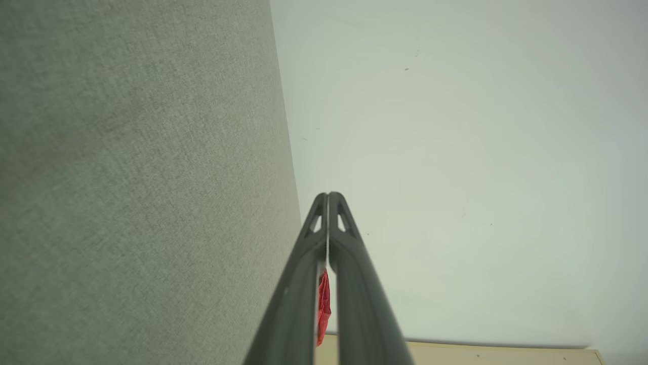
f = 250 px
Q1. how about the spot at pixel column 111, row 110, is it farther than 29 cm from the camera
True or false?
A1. False.

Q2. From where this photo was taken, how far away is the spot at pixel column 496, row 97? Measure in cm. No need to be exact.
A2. 43 cm.

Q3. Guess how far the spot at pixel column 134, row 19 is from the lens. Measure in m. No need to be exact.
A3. 0.14 m.

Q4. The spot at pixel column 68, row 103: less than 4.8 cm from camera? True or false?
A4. False.

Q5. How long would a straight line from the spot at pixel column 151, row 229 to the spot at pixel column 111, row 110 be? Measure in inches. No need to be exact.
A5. 3 in.

